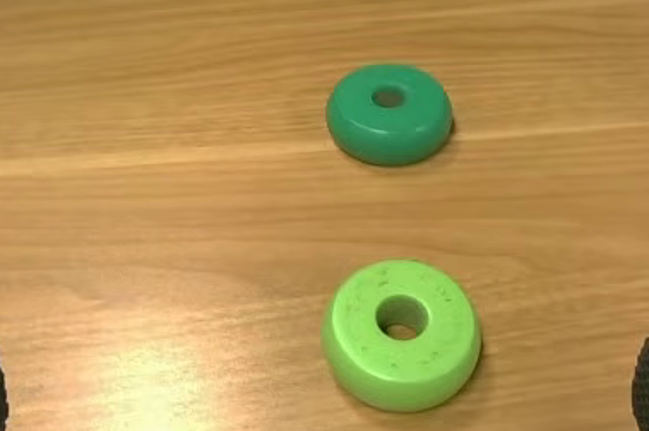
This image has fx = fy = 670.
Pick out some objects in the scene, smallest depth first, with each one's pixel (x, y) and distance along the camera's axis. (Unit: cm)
- wooden ring stacker: [403, 336], 23.0 cm
- dark green ring: [381, 115], 30.0 cm

